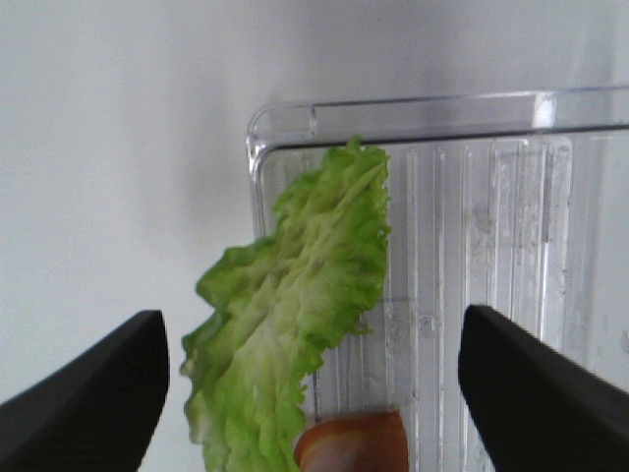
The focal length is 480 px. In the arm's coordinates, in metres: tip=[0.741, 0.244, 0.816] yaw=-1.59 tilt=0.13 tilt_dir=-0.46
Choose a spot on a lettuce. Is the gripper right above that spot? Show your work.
Lettuce: pixel (287, 294)
Going straight down, the gripper lands at: (303, 280)
Error right in the picture: about -0.006 m
Error up in the picture: about -0.004 m
Picture right, in the arm's axes = (cos(yaw), sin(yaw)) = (cos(-1.59), sin(-1.59)) = (-0.019, -1.000)
Picture up, in the arm's axes = (-sin(yaw), cos(yaw)) = (1.000, -0.019)
Move = error right * picture right + error up * picture up = -0.006 * (-0.019, -1.000) + (-0.004) * (1.000, -0.019) = (-0.004, 0.006) m
New position = tip + move = (0.741, 0.244) + (-0.004, 0.006) = (0.737, 0.250) m
Length of the move = sqrt((-0.004)^2 + 0.006^2) = 0.007 m
Lined up (within 0.02 m)? 0.007 < 0.02, so yes
